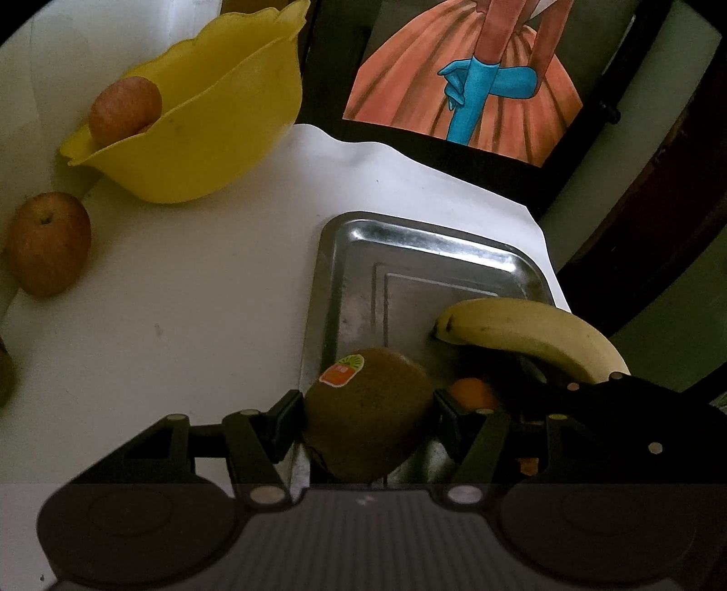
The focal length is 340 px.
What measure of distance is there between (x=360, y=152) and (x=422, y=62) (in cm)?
35.8

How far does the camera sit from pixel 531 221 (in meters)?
0.392

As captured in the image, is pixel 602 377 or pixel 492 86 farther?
pixel 492 86

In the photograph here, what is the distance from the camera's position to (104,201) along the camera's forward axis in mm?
216

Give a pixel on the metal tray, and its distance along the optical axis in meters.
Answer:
(423, 241), 0.278 meters

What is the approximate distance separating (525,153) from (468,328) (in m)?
0.801

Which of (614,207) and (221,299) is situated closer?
(221,299)

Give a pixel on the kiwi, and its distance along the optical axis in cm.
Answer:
(368, 414), 12.3 cm

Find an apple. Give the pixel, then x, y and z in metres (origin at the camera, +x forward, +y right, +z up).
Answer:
(125, 109), at (0.167, -0.179, 0.153)

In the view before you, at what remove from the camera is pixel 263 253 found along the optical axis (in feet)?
0.770

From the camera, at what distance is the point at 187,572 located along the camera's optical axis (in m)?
0.035

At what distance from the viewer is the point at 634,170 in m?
0.619

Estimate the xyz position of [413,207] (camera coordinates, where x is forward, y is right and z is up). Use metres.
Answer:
(0.322, 0.047, 0.107)

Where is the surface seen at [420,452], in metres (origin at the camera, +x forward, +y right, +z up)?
(0.183, 0.031, -0.079)

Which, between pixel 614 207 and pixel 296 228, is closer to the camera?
pixel 296 228

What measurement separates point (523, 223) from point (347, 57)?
43.1cm

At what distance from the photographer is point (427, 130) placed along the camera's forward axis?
0.655 metres

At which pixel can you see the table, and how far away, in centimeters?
(182,296), 19.6 centimeters

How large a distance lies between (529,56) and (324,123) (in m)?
0.480

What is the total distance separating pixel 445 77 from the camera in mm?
542

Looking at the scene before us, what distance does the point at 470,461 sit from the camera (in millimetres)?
73
